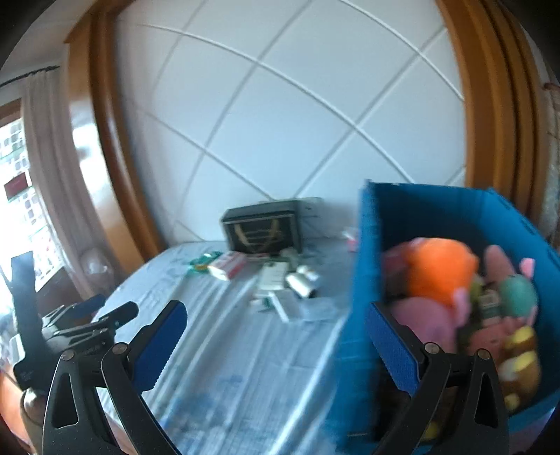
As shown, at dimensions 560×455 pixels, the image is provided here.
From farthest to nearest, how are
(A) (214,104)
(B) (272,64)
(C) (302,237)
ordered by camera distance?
(C) (302,237) → (A) (214,104) → (B) (272,64)

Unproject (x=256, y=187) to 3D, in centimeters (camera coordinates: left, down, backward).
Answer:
(7.5, -20.4, -84.7)

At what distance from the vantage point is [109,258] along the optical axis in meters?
1.317

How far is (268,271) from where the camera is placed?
703 mm

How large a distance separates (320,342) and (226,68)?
37.37 inches

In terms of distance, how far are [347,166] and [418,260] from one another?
1.815 ft

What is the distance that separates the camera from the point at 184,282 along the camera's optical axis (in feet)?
2.548

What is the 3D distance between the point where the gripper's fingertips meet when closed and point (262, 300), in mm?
497

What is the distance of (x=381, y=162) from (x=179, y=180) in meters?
0.863

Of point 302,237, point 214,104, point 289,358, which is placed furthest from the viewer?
point 302,237

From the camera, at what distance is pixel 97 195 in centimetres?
91.8

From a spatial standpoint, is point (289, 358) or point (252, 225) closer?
point (289, 358)

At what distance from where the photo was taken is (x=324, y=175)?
2.480 feet

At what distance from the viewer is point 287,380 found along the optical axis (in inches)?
15.75

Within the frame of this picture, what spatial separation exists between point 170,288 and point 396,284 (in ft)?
2.527

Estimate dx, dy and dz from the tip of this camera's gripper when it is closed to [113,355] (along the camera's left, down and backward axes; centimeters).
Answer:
(6.5, 1.0, 7.2)

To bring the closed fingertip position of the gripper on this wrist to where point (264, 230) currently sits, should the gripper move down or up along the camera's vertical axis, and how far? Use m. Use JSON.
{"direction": "up", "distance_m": 0.063}

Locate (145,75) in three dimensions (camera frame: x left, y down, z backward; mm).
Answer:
(618, -773, -661)

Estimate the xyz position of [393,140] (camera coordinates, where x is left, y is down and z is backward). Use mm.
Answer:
(-413, -341, -620)

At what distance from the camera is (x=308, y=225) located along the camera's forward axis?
0.877 meters

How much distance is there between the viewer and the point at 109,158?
818mm

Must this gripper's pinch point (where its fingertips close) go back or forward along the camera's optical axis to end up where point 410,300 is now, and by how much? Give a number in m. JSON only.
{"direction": "forward", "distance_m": 0.100}

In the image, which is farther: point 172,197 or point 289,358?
point 172,197

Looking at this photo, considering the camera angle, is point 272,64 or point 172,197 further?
point 172,197

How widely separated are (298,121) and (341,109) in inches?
6.27

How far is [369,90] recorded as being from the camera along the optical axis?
553mm

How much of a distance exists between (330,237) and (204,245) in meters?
0.590
